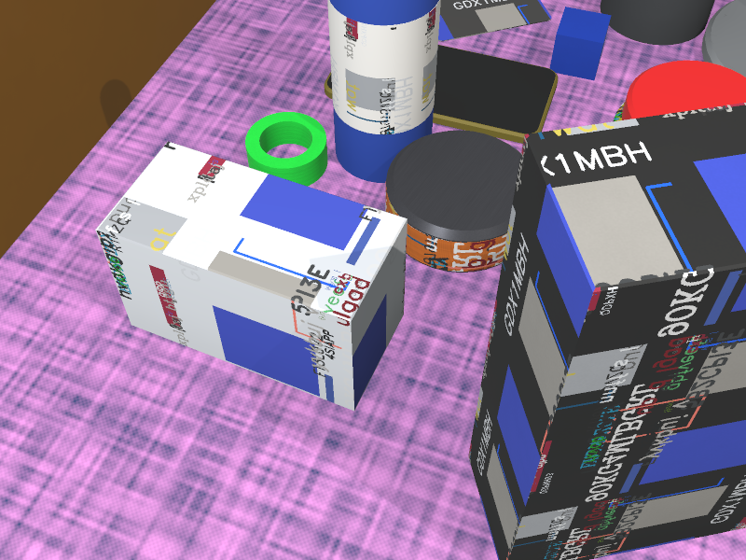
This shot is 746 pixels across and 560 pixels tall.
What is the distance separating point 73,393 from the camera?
0.462 meters

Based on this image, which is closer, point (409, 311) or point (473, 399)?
point (473, 399)

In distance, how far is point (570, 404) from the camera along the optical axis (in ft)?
0.928

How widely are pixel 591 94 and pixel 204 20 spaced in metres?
0.277

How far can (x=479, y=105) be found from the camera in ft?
1.905

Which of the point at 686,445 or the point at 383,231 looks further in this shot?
the point at 383,231

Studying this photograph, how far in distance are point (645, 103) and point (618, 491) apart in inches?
7.16

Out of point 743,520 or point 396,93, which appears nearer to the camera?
point 743,520

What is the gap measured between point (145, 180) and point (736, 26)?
419 millimetres

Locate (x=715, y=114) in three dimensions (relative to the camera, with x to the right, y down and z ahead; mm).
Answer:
(104, -50, 275)

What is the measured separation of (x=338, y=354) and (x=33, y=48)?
0.482 m

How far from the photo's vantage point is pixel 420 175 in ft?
1.661

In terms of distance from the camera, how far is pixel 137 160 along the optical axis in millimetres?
563

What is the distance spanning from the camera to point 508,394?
13.41 inches

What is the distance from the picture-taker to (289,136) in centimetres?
56.7

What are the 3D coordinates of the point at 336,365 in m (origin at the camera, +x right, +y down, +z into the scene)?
(-0.017, 0.040, 0.427)

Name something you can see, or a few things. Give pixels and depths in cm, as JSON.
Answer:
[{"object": "box", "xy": [258, 271], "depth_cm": 40.8}]

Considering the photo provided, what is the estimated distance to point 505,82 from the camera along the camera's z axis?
594mm
